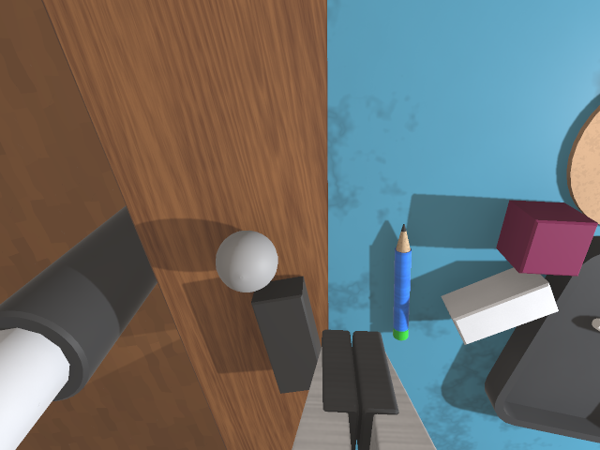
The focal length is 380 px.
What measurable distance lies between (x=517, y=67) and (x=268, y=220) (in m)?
0.170

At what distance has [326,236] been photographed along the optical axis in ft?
0.851

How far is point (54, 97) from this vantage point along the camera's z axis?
38.55 inches

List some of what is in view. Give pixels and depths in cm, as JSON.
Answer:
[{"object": "ball", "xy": [247, 261], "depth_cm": 22.7}, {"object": "cube", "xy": [545, 237], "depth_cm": 21.5}, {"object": "pen", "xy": [401, 286], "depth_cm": 26.0}, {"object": "block", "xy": [288, 332], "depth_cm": 26.1}]

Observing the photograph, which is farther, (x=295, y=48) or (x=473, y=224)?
(x=473, y=224)

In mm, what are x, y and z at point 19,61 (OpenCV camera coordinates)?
(-695, -405, 947)

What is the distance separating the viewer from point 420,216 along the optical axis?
0.820 feet

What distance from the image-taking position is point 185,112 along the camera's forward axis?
230 millimetres

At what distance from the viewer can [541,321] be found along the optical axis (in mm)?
259

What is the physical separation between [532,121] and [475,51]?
2.15 inches

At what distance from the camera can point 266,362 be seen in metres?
0.307

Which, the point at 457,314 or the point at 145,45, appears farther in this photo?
the point at 457,314

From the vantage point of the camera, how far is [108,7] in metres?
0.209

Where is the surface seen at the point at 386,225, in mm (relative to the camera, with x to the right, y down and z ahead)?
(58, 0, 254)

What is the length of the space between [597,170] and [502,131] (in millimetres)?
62

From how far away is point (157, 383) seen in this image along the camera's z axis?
54.05 inches

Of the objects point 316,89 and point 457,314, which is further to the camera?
point 457,314

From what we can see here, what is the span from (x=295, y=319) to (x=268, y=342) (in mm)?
28
